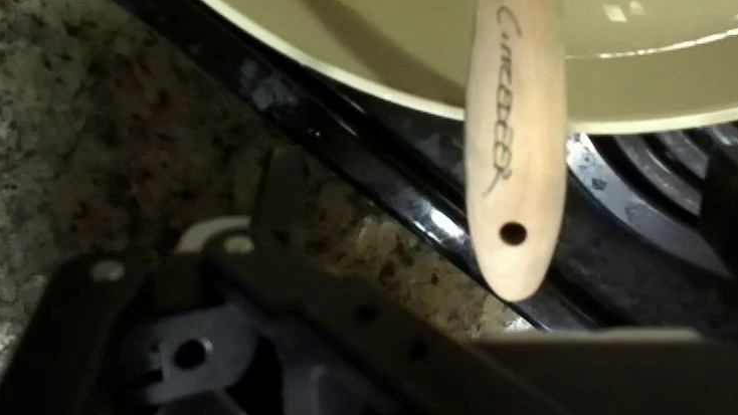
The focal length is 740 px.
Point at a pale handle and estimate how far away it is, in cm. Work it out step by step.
Location: (516, 112)
Endpoints: (475, 21), (559, 21)
Span in the image = 559 − 475 = 84 px
Physical span ≈ 1.8 cm
Depth = focal length × physical span / span in the image = 740 × 1.8 / 84 = 15.9 cm
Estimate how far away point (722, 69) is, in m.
0.203
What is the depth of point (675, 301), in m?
0.266
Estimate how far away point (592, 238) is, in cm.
26.0
